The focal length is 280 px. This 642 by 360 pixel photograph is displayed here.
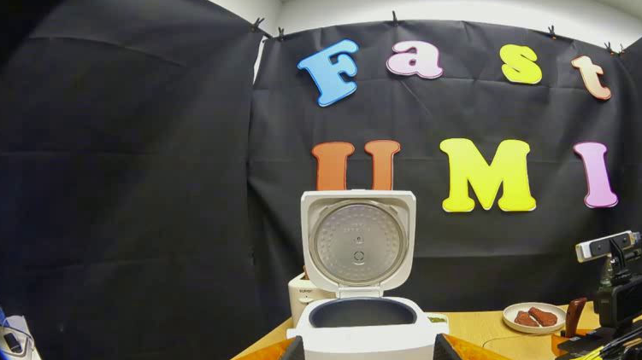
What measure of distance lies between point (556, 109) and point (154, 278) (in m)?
1.54

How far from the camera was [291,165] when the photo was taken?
1.02m

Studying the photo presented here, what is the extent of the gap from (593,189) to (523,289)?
0.51m

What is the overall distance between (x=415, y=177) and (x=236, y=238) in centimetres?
67.7

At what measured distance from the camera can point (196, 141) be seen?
86.2 cm

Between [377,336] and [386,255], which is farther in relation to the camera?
[386,255]

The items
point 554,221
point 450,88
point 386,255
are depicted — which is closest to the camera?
point 386,255

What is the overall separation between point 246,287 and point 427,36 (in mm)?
1366

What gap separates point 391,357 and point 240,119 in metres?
1.01

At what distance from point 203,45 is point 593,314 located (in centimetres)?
168.4

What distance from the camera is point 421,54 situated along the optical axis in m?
0.97

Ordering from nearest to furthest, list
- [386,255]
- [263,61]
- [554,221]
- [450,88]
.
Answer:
[386,255] → [554,221] → [450,88] → [263,61]

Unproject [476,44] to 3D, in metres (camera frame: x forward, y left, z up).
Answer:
(0.892, -0.598, 0.695)

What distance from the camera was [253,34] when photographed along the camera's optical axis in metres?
1.09

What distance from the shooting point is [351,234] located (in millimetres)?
533

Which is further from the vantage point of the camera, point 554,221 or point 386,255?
point 554,221

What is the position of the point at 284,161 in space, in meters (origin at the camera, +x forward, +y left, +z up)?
(1.031, 0.140, 0.081)

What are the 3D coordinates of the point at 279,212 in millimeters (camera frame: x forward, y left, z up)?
(984, 151, -131)

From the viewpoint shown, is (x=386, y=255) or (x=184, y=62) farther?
(x=184, y=62)

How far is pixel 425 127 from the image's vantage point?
917 mm

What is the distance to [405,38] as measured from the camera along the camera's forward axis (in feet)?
3.31

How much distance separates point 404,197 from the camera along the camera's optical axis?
509mm

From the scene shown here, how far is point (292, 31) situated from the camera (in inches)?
47.15
